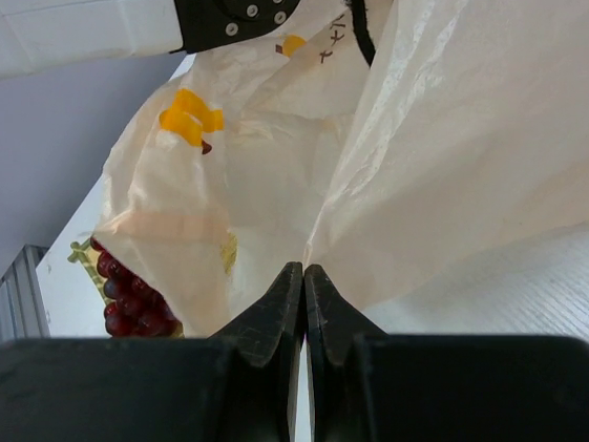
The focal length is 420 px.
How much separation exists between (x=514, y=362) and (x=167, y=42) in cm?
18.8

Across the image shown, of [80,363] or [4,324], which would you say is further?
[4,324]

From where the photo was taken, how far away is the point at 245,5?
0.600 feet

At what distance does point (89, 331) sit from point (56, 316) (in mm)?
82

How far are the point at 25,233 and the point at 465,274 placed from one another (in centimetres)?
59.9

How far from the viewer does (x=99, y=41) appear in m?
0.169

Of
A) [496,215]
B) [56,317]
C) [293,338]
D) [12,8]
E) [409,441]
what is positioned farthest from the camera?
[56,317]

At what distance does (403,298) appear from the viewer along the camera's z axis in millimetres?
258

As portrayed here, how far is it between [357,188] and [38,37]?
5.58 inches

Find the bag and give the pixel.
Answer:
[475,121]

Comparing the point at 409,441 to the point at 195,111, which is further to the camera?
the point at 195,111

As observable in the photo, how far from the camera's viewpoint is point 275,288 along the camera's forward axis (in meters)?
0.113

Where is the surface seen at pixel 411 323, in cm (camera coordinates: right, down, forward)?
(7.1, 6.3, 25.1)

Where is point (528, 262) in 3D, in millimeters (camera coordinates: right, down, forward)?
(129, 23, 224)

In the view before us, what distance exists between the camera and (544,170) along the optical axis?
0.713ft

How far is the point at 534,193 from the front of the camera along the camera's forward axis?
22.1 cm

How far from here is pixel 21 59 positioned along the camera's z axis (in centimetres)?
16.1

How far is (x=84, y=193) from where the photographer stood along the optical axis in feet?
1.978
